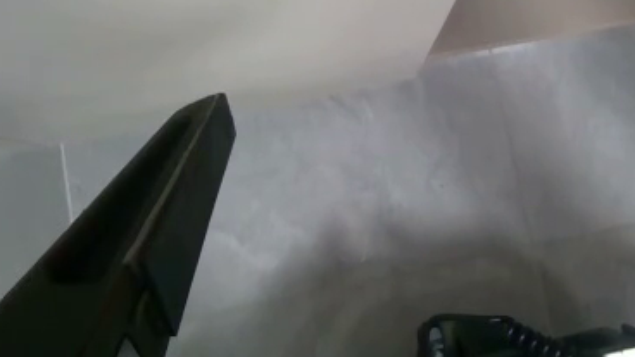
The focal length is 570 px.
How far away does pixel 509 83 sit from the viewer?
0.702 metres

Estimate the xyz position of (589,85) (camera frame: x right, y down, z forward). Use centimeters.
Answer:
(36.0, -12.3, 69.6)

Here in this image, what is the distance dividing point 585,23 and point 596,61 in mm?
130

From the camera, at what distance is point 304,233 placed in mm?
714

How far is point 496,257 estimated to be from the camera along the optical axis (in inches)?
27.60

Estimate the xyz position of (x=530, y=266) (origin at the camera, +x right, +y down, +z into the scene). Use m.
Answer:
(0.273, 0.114, 0.698)

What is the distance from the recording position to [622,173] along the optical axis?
69.2 cm

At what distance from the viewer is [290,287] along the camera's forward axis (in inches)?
28.14

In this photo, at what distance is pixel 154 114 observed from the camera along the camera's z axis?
566 millimetres

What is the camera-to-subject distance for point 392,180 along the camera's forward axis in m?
0.709

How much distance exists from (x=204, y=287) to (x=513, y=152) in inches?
16.64

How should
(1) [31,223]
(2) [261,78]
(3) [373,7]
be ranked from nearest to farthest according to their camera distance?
(3) [373,7]
(2) [261,78]
(1) [31,223]

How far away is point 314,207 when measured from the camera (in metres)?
0.713

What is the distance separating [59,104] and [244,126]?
27.4cm

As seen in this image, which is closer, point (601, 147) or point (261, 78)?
point (261, 78)

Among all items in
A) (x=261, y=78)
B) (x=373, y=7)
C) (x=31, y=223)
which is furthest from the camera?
(x=31, y=223)

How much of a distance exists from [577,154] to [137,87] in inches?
21.17

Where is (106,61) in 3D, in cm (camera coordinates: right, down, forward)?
(-13.4, -7.6, 37.5)

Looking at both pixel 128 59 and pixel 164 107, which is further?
pixel 164 107

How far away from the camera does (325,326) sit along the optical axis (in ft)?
2.338

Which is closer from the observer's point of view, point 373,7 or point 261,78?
point 373,7

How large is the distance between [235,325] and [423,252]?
246mm

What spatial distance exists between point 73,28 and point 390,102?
0.459m
